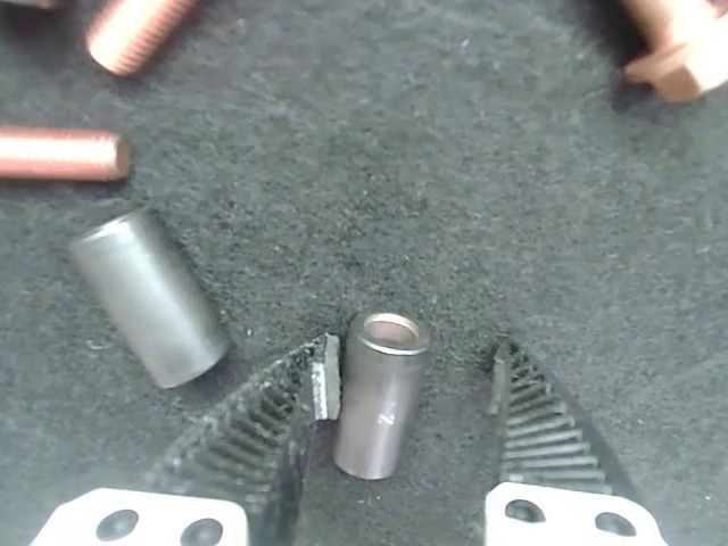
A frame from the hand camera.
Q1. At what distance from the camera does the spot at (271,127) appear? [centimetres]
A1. Its depth is about 10.9 cm.

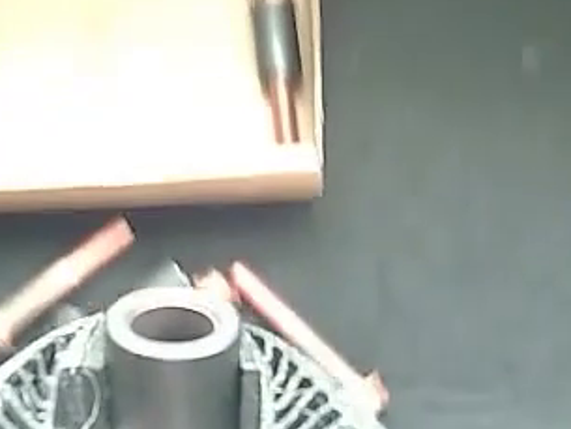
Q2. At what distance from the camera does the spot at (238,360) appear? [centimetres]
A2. Its depth is about 12.2 cm.

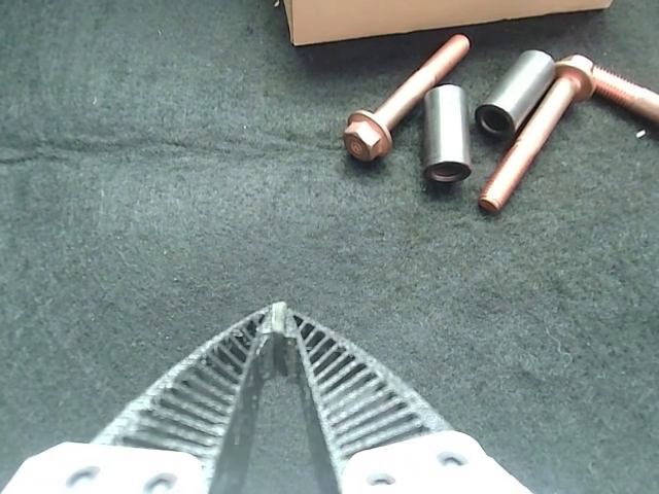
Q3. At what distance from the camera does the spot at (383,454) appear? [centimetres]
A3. Its depth is about 7.6 cm.

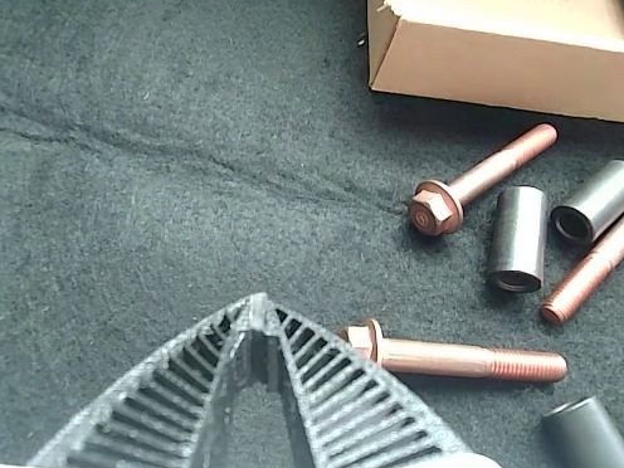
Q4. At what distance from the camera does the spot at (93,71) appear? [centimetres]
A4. Its depth is about 19.4 cm.

